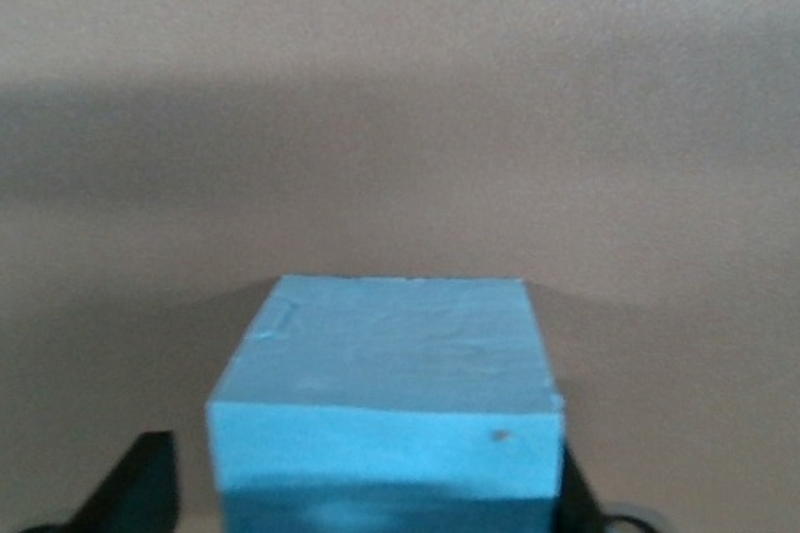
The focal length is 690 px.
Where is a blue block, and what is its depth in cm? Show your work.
Location: (384, 413)
Endpoints: (212, 451), (560, 451)
Apparent size = 560 - 212 = 348 px
Actual size ≈ 6.0 cm
Depth = focal length * actual size / apparent size = 690 * 6.0 / 348 = 11.9 cm
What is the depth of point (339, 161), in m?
0.16
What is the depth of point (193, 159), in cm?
16.0
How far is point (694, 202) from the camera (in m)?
0.16
